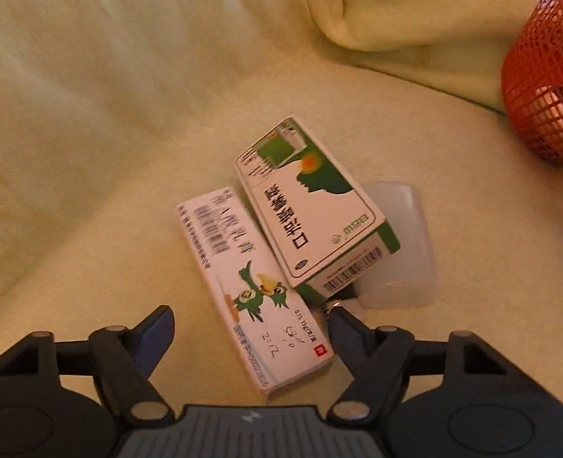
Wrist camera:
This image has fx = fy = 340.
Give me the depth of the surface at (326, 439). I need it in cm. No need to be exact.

5 centimetres

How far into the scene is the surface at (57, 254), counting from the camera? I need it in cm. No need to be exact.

22 centimetres

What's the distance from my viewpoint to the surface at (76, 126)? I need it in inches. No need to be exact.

8 inches

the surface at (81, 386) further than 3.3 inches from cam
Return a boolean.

true

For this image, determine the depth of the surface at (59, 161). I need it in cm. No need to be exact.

20 centimetres

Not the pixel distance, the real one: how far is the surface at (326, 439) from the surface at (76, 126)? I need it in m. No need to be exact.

0.24 metres

